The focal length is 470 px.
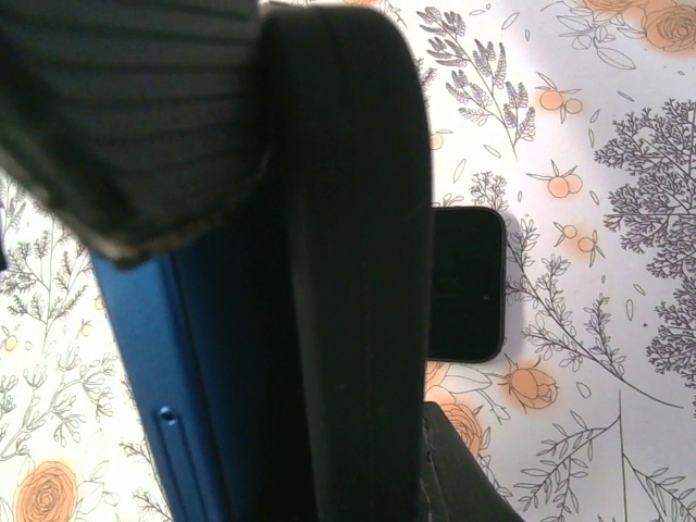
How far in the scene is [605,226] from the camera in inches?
7.89

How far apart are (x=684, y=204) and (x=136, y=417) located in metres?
0.281

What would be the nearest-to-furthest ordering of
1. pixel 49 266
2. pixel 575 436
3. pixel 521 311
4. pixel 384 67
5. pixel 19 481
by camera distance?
pixel 384 67
pixel 575 436
pixel 521 311
pixel 19 481
pixel 49 266

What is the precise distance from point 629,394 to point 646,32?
0.175 metres

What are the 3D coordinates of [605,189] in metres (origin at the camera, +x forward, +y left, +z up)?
(0.205, -0.117, 0.032)

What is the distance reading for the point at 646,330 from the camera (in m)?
0.183

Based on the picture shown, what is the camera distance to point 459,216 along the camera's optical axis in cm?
21.3

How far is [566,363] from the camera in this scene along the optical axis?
0.189 metres

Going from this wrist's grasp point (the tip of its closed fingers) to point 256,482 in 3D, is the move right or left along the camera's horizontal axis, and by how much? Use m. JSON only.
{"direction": "left", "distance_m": 0.018}

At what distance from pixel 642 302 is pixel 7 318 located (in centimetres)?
34.8

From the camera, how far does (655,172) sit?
20.1 centimetres

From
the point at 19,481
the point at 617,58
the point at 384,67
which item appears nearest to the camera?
the point at 384,67

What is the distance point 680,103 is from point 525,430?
0.164 m

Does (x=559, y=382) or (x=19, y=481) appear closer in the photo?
(x=559, y=382)

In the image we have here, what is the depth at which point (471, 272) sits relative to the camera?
0.669 feet

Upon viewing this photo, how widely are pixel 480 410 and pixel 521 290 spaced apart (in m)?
0.055

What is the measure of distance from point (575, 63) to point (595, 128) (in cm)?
3.9

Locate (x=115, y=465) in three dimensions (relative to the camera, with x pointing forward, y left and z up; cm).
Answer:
(24.1, 11.8, -10.4)

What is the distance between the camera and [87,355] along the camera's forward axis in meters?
0.268

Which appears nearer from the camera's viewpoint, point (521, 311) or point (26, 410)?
point (521, 311)

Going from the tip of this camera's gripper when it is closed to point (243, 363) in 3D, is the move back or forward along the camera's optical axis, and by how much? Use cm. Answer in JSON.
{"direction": "back", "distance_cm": 4.8}

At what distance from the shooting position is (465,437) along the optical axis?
0.193 metres

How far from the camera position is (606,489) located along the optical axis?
172mm

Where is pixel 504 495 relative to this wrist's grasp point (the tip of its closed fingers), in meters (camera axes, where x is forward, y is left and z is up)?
(0.088, -0.056, -0.060)

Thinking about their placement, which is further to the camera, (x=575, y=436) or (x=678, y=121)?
(x=678, y=121)

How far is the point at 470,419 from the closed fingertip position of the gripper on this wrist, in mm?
115

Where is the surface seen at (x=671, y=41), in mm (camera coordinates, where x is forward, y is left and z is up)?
(215, -156, 106)
